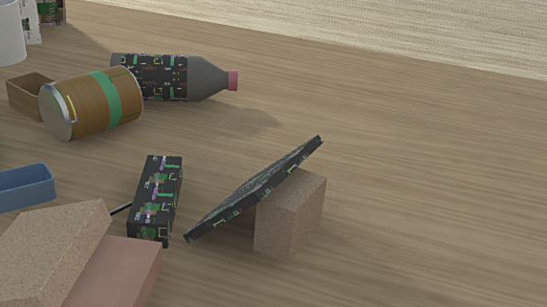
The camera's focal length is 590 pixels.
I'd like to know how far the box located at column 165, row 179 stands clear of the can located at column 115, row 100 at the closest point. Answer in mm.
102
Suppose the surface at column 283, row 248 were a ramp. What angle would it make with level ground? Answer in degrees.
90
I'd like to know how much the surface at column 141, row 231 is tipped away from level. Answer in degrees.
90
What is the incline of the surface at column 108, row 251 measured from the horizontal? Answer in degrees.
0
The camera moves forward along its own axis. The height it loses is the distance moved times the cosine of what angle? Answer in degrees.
60
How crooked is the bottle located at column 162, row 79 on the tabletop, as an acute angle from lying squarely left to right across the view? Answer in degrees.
4
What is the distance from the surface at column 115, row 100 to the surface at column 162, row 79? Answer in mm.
101
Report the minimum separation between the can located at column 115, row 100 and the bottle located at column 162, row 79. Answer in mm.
6
